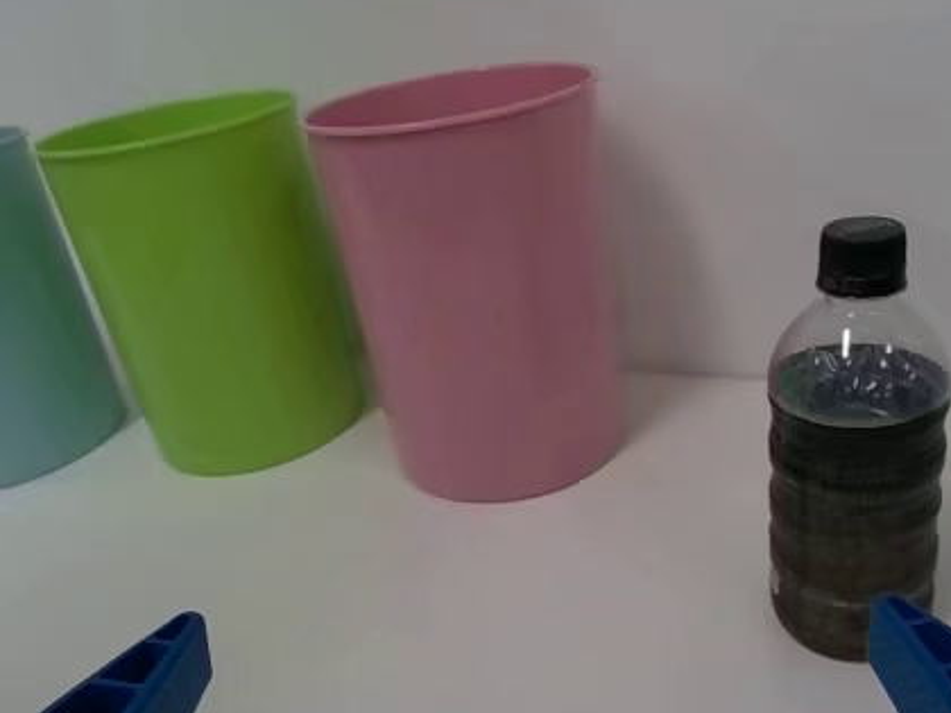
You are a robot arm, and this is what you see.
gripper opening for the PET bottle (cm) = 6.6
